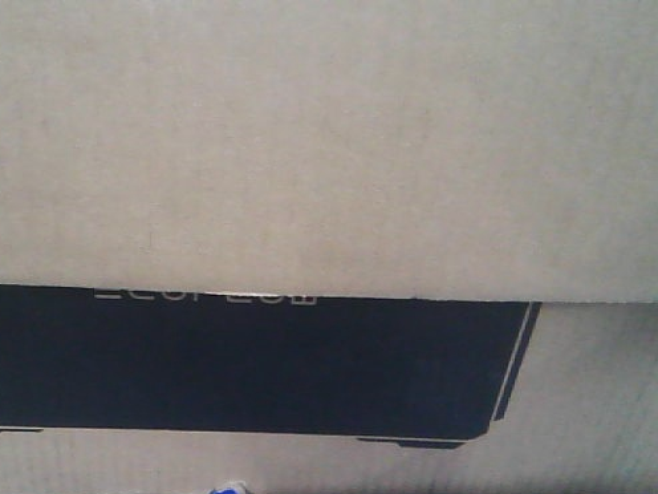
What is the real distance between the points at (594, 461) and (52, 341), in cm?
24.1
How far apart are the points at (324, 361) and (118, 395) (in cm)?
8.5
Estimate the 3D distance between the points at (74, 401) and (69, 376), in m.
0.01
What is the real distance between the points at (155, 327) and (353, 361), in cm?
8.0
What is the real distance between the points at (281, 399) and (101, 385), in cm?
7.4
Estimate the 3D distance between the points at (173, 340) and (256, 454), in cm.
6.8
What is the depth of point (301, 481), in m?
0.29
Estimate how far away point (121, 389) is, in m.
0.27
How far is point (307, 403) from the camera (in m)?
0.27
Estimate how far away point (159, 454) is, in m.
0.28
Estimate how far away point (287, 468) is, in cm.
29.0
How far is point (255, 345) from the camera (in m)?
0.26
